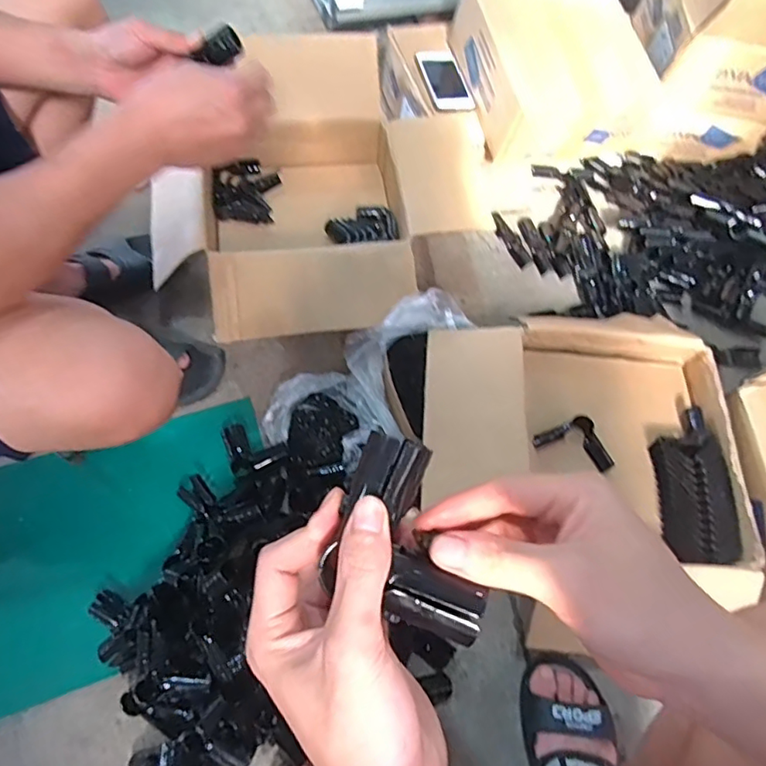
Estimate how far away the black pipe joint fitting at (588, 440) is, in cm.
78.1
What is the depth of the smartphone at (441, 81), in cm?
105.3
